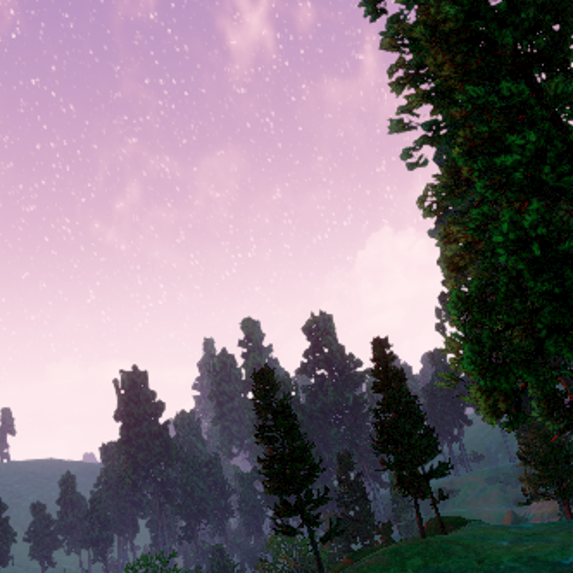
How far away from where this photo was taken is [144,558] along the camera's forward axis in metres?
66.7

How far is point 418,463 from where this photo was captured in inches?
1659

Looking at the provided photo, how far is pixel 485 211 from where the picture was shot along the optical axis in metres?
10.2

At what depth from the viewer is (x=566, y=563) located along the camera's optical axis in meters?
32.8

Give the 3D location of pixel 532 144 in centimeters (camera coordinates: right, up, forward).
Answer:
(432, 242, 996)

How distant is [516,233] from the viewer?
27.7 feet

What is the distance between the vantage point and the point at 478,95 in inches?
411

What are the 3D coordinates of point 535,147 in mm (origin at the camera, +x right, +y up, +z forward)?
(4407, 2373, 10018)

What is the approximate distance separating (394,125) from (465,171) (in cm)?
319

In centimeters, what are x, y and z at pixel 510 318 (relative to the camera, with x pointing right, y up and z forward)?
(415, -65, 1017)

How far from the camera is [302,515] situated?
37.2m

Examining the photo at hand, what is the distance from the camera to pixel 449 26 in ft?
36.8

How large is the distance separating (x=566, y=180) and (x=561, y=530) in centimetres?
4198

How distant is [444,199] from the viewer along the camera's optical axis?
12.9m

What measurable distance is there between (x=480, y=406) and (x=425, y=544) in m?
33.8
